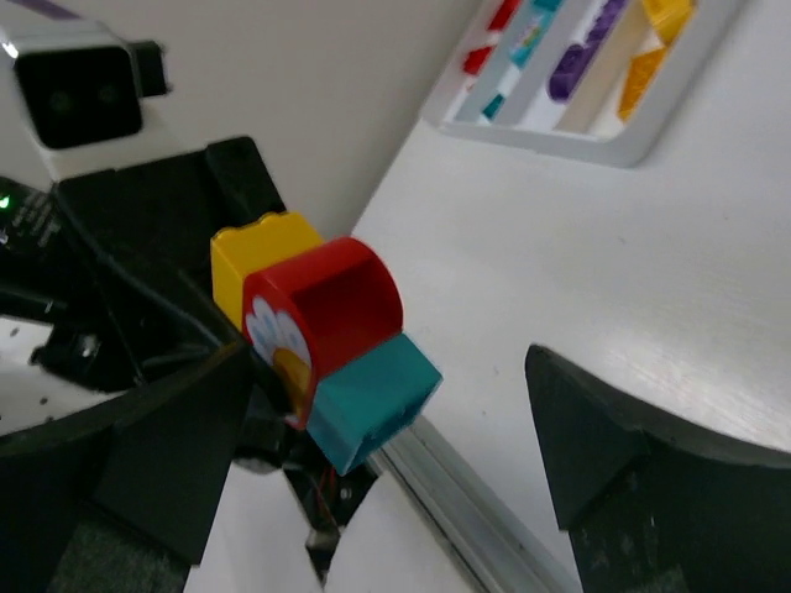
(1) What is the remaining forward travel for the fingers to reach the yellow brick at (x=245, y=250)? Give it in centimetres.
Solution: Estimated 2.5cm.
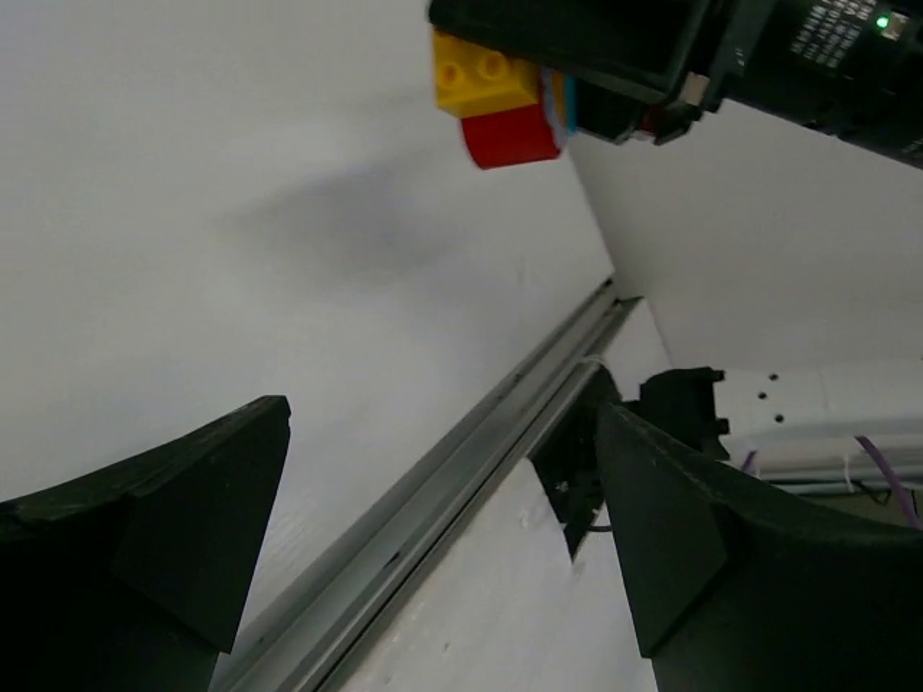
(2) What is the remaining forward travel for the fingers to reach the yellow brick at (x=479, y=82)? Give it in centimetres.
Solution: Estimated 10.7cm.
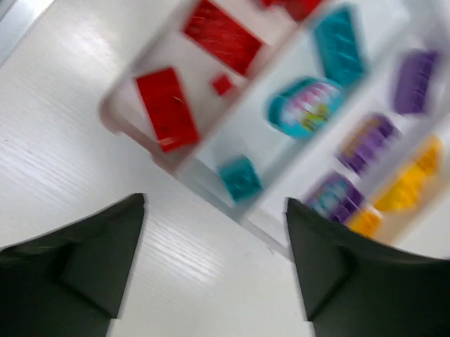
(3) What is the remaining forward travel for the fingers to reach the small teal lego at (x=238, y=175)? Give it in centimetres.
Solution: Estimated 7.9cm.
